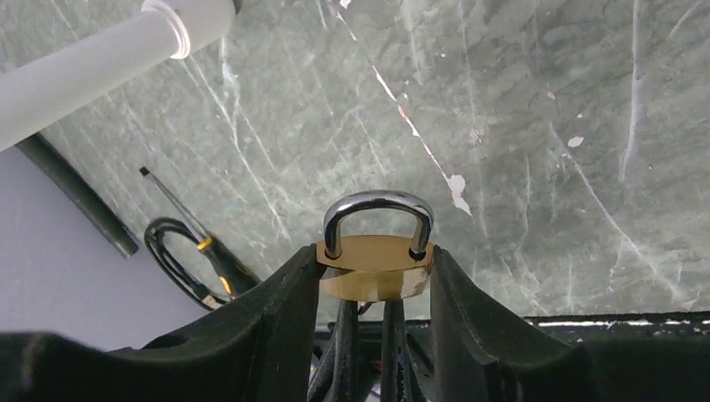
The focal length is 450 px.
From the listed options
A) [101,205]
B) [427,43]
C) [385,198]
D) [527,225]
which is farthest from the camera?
[101,205]

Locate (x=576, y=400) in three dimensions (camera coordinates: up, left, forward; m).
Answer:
(-0.015, -0.017, 0.033)

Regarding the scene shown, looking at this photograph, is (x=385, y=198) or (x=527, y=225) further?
(x=527, y=225)

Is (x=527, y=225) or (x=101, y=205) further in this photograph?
(x=101, y=205)

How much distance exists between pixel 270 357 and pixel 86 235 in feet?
2.08

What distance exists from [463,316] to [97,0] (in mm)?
375

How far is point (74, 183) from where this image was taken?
0.58m

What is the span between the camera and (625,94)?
197 millimetres

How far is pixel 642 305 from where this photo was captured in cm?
27.1

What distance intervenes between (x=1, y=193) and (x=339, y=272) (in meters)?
0.60

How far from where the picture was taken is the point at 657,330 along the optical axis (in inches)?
10.89

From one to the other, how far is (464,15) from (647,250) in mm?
166

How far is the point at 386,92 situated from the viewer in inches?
10.49

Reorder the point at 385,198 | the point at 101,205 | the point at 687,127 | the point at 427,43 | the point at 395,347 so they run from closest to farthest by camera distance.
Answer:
the point at 385,198 < the point at 395,347 < the point at 687,127 < the point at 427,43 < the point at 101,205

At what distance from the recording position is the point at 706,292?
24.1cm

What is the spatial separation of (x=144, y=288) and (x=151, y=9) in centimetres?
50.3

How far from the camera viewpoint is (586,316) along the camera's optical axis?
0.994 ft

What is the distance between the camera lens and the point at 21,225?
1.907ft

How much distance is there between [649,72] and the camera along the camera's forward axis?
186 millimetres

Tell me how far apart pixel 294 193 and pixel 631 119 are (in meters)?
0.26

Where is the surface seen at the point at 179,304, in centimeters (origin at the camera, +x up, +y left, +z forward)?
(-15.1, 25.4, 68.2)

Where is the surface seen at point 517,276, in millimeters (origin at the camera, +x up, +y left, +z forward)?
(-53, -115, 311)

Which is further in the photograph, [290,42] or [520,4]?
[290,42]
